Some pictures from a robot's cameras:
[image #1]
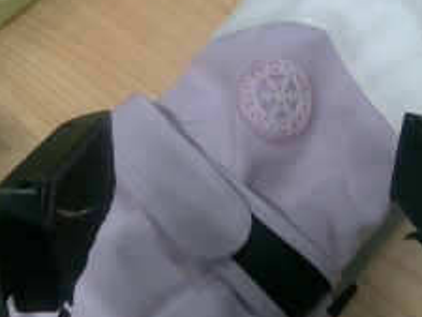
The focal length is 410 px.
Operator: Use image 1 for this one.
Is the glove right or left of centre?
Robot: right
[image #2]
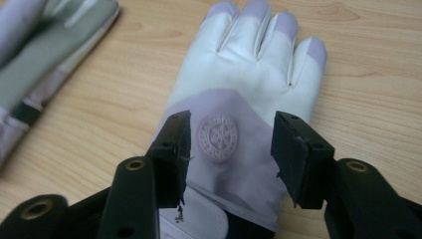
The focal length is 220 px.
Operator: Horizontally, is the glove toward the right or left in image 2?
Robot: left
